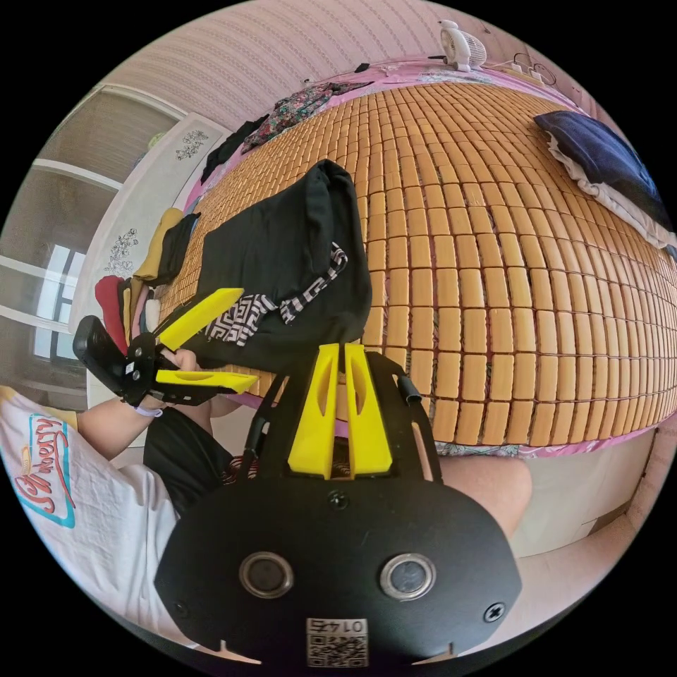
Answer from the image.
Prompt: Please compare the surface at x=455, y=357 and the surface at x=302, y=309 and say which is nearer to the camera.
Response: surface at x=455, y=357

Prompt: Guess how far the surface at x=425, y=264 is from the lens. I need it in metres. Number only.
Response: 0.176

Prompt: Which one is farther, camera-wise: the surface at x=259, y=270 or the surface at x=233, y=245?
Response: surface at x=233, y=245

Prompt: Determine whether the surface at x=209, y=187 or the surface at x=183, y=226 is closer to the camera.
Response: surface at x=183, y=226

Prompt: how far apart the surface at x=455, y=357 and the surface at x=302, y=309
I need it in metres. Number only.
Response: 0.176

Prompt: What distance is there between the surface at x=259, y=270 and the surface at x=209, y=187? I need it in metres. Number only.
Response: 1.032

